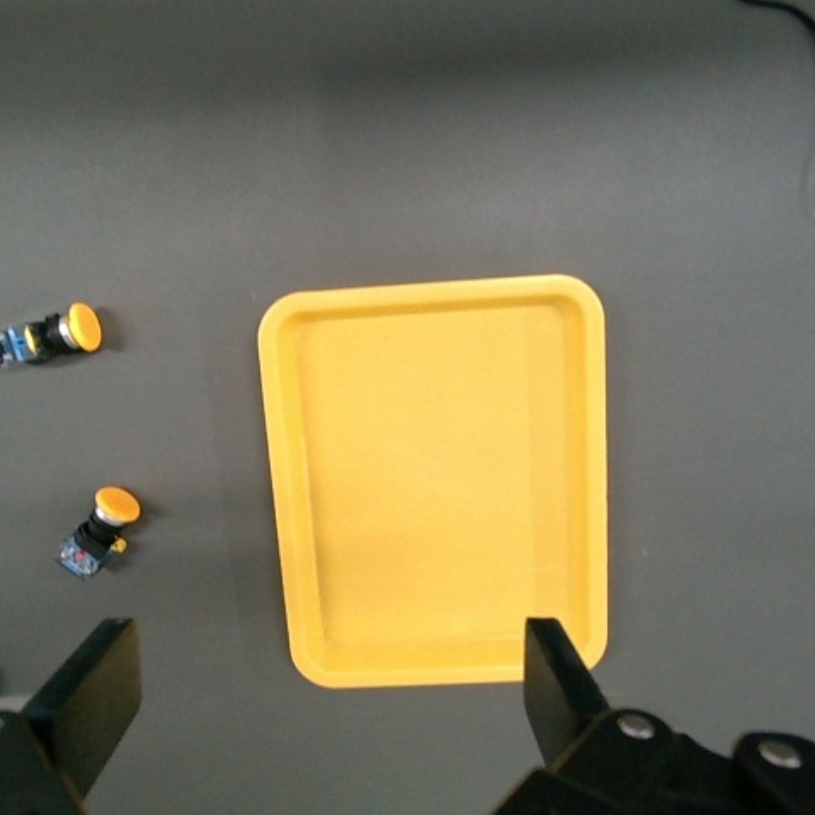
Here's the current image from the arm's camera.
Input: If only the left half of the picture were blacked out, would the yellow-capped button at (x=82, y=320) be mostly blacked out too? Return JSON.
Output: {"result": "yes"}
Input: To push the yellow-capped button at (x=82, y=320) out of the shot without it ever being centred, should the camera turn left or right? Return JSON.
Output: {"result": "right"}
